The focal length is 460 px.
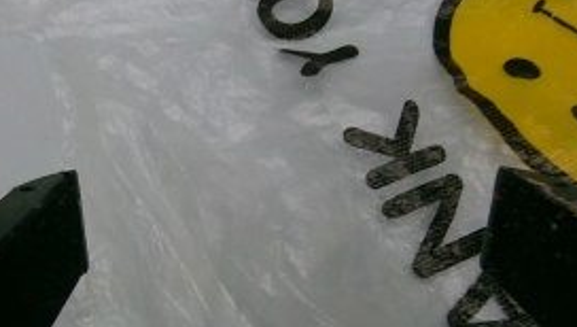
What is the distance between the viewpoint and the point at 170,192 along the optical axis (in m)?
0.140

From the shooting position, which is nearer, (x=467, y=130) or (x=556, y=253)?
(x=556, y=253)

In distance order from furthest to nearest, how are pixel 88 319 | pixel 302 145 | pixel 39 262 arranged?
pixel 302 145
pixel 88 319
pixel 39 262

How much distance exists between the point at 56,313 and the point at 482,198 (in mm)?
122

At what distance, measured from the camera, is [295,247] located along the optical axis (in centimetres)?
13.4

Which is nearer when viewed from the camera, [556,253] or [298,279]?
[556,253]

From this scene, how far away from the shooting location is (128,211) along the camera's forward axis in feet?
0.445

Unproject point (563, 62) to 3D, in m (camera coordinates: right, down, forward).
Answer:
(0.097, -0.036, 0.176)

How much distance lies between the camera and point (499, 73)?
172 millimetres

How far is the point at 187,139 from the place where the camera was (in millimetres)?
150

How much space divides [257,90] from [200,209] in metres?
0.049

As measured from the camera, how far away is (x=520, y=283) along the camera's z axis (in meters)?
0.091

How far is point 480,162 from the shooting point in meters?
0.153

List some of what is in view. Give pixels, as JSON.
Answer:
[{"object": "clear plastic bag", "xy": [234, 183]}]

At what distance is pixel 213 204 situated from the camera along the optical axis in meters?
0.139

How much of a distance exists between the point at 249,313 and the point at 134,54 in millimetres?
105

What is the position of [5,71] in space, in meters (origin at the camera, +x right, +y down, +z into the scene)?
(-0.105, -0.035, 0.161)

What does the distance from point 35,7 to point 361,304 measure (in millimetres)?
169
